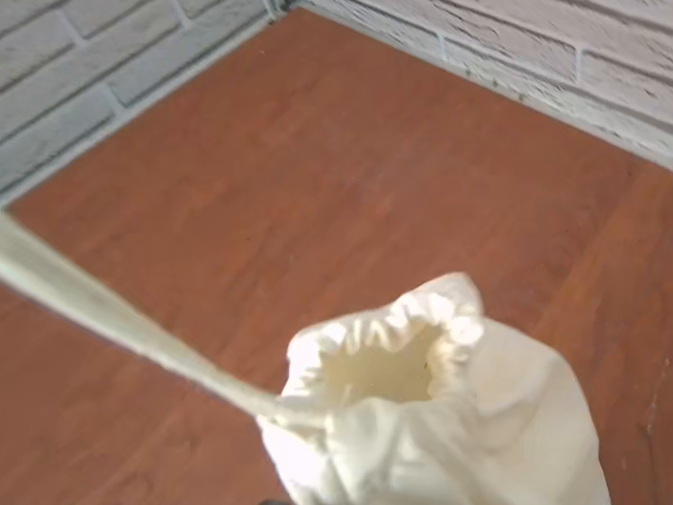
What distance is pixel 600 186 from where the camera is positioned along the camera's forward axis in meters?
0.494

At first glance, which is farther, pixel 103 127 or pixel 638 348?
pixel 103 127

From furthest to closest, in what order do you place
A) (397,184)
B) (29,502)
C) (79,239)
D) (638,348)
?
(79,239), (397,184), (29,502), (638,348)

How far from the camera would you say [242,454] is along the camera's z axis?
0.467 m

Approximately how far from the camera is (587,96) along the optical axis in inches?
21.20

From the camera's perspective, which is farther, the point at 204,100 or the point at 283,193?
the point at 204,100

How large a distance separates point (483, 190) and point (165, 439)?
1.005ft

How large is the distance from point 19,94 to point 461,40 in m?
0.480

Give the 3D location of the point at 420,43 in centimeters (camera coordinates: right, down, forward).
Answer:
(9.9, -22.7, 68.7)

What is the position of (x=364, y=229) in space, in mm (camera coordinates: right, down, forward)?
(29, -20, 554)

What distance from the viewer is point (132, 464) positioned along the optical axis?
0.491m

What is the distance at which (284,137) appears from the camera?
66.3 centimetres

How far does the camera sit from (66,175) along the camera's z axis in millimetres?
722

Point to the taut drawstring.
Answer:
(30, 247)

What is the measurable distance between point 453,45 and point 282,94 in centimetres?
20.1

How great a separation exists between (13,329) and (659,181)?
566 mm

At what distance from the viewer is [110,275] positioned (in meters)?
0.614

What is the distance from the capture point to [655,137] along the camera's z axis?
503 mm
